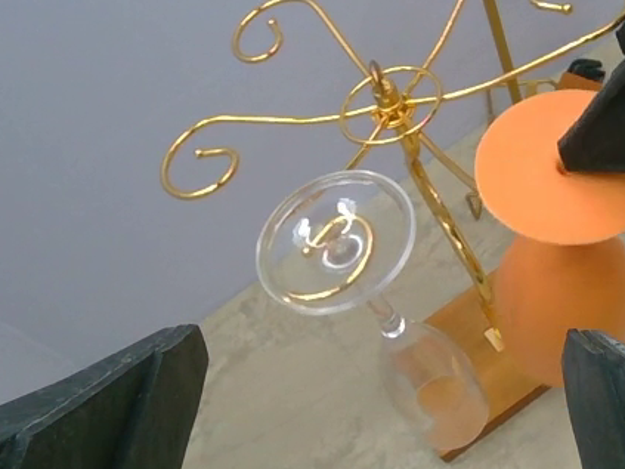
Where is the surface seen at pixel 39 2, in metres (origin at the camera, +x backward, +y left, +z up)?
(-0.514, 0.202, 0.174)

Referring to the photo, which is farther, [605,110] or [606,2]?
[606,2]

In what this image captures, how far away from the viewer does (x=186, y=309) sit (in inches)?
29.78

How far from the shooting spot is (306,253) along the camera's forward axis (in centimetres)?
26.9

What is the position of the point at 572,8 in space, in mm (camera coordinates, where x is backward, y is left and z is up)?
(-681, -292, 255)

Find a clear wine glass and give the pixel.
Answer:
(337, 240)

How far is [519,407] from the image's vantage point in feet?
1.721

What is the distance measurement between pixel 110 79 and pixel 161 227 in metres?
0.166

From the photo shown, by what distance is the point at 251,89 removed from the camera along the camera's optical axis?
0.617 m

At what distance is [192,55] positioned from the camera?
578 mm

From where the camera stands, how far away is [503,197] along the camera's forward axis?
0.243 metres

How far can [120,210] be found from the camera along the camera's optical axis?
25.50 inches

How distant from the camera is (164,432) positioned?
131mm

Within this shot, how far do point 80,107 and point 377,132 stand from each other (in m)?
0.332

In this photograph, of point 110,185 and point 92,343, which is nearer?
point 110,185

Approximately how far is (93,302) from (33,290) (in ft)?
0.194

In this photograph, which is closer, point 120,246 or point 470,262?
point 470,262

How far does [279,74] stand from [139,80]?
126 millimetres
